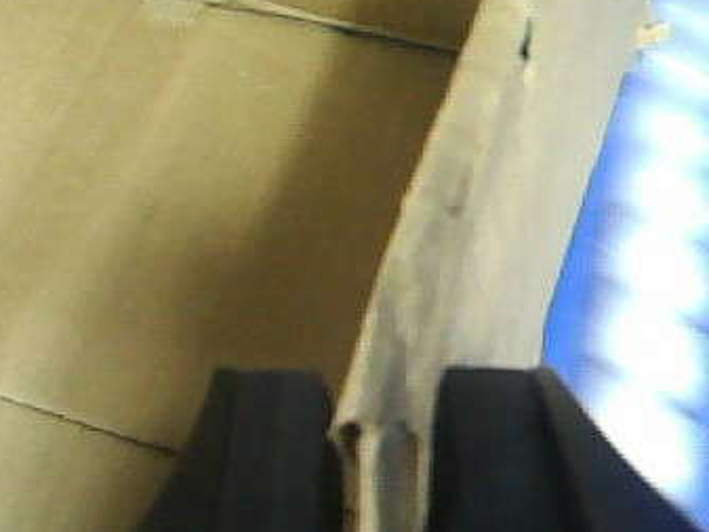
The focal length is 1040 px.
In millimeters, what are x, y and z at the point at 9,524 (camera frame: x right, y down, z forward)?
(-93, 69, 292)

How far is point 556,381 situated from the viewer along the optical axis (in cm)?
10.9

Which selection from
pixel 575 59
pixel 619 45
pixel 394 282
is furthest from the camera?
pixel 619 45

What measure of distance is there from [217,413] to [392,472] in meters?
0.02

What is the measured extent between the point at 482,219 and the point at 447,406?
1.46 inches

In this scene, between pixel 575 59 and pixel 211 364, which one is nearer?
pixel 575 59

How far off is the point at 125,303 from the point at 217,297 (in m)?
0.03

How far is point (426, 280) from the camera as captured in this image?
0.385 feet

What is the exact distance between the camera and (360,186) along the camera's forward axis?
0.33m

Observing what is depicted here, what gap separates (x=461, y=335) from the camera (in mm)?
133

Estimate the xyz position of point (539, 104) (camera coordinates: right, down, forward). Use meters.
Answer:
(0.029, -0.026, 0.162)

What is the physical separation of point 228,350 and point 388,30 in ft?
0.40

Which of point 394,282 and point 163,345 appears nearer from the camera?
point 394,282

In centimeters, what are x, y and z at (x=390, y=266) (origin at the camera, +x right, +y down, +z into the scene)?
(0.4, 0.0, 11.3)

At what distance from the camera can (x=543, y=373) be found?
111 mm

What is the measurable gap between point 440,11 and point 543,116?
0.17 metres

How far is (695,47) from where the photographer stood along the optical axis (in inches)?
15.31

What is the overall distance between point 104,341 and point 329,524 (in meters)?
0.23

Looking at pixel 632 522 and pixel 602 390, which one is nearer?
pixel 632 522

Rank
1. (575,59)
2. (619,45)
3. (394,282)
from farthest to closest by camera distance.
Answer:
(619,45), (575,59), (394,282)

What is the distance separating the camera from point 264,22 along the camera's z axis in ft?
1.17

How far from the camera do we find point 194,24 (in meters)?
0.36

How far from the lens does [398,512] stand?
0.343 feet
